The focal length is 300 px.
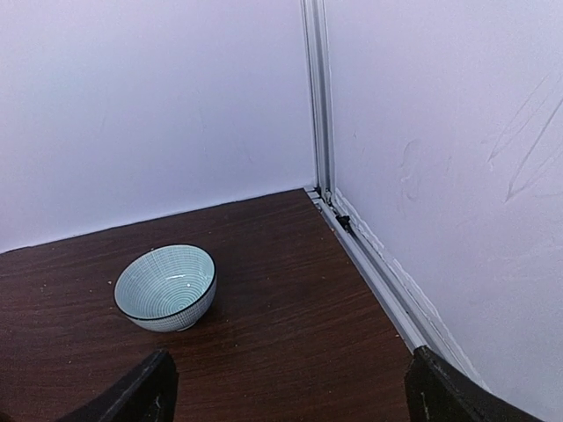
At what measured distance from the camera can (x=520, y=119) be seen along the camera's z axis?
0.514ft

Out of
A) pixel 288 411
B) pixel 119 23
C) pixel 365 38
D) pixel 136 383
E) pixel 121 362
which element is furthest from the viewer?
pixel 119 23

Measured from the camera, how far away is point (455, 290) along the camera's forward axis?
0.266 m

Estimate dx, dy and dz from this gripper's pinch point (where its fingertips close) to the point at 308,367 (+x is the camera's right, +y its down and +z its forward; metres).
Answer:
(0.018, 0.088, 0.150)

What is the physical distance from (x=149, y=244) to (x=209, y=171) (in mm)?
172

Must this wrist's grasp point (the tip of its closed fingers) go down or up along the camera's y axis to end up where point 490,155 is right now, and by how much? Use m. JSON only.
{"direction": "up", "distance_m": 0.097}

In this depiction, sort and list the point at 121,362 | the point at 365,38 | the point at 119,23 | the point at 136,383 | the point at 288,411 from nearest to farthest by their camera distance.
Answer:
the point at 136,383 < the point at 288,411 < the point at 121,362 < the point at 365,38 < the point at 119,23

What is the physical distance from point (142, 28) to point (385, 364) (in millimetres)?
562

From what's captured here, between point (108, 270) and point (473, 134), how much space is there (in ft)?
1.576

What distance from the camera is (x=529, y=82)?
0.140m

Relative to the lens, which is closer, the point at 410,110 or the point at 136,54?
the point at 410,110

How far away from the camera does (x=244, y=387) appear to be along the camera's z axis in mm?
229

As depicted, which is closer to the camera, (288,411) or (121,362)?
(288,411)

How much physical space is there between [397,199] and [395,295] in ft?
0.392

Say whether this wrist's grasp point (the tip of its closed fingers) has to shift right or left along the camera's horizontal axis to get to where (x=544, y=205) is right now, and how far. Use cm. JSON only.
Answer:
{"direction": "right", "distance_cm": 17.5}

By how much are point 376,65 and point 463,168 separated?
6.87 inches

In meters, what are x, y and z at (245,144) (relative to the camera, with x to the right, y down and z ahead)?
(-0.071, -0.114, 0.521)

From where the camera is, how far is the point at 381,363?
9.25 inches

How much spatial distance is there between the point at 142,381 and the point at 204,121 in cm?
47.1

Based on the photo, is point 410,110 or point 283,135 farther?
point 283,135

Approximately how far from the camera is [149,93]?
43.9 cm

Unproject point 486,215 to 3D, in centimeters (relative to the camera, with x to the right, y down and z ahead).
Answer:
(16.7, 0.6, 21.0)

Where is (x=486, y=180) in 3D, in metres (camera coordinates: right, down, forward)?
(0.163, -0.023, 0.204)

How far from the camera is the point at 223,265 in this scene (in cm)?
37.9

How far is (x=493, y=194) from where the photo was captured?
0.200 m

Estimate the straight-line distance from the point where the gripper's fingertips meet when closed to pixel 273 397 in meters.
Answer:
0.165

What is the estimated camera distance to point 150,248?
0.428 m
